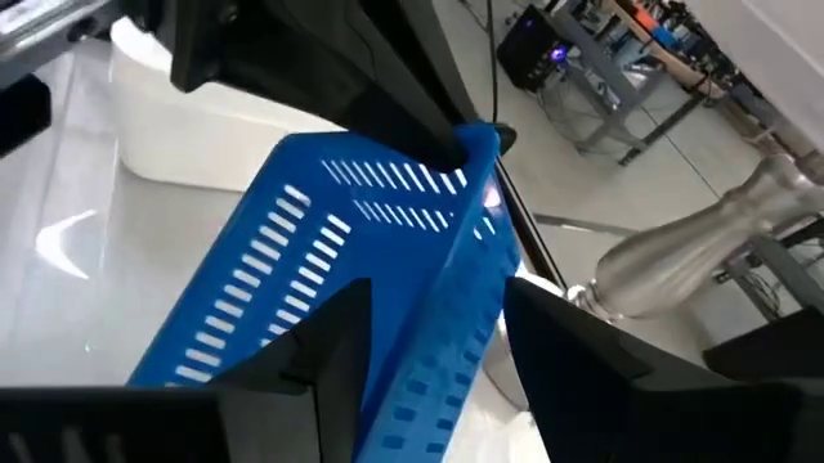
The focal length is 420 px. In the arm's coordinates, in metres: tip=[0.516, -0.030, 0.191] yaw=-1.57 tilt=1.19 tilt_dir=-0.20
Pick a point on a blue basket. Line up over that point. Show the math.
Blue basket: pixel (348, 214)
Going straight down, the gripper lands at: (450, 301)
Offset right in the image ≈ -0.020 m
Offset up in the image ≈ 0.062 m
Image right, in the arm's axes = (cos(yaw), sin(yaw)) = (cos(-1.57), sin(-1.57)) = (0.001, -1.000)
Image up, in the arm's axes = (-sin(yaw), cos(yaw)) = (1.000, 0.001)
Move = offset right · image right + offset up · image up = -0.020 · (0.001, -1.000) + 0.062 · (1.000, 0.001) = (0.062, 0.020) m
Goal = tip + move = (0.516, -0.030) + (0.062, 0.020) = (0.578, -0.010) m
Length of the move = √(0.062² + 0.020²) = 0.065 m
Lined up already (within 0.02 m)? 0.065 ≥ 0.02, so no
